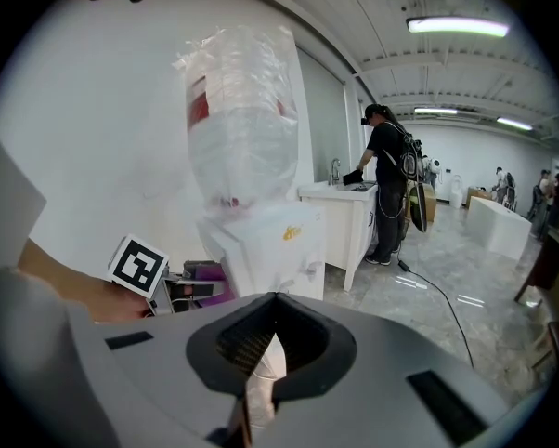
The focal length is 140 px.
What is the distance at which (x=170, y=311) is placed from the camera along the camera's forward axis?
0.145 metres

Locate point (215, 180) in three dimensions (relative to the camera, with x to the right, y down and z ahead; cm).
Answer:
(-13.6, -9.2, 27.8)

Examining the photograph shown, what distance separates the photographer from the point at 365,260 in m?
1.336

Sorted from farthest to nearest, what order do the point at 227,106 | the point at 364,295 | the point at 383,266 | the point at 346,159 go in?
the point at 346,159 > the point at 383,266 > the point at 364,295 > the point at 227,106

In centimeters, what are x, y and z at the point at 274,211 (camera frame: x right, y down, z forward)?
(-1.2, -3.0, 33.2)

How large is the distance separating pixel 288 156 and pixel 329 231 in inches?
31.87

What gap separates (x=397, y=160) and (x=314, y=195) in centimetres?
79.2

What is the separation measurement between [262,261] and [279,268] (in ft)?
0.173

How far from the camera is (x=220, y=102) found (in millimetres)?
207

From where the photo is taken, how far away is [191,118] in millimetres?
233

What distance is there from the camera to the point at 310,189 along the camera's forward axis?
3.488 ft

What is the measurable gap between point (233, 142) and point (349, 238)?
3.030 ft

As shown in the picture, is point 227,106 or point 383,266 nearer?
point 227,106

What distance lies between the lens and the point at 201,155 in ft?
0.841

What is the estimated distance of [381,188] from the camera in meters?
1.061

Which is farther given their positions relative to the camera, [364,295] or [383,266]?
[383,266]

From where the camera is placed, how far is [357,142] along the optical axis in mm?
2057

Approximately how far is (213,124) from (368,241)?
1.412m

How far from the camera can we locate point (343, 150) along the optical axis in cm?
180.5

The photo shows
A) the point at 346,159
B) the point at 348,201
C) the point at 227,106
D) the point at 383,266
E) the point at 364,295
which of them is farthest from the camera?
the point at 346,159

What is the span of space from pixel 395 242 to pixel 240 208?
1509 millimetres

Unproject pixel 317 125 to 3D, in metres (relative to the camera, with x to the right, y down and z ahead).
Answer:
(0.396, -1.036, 1.275)
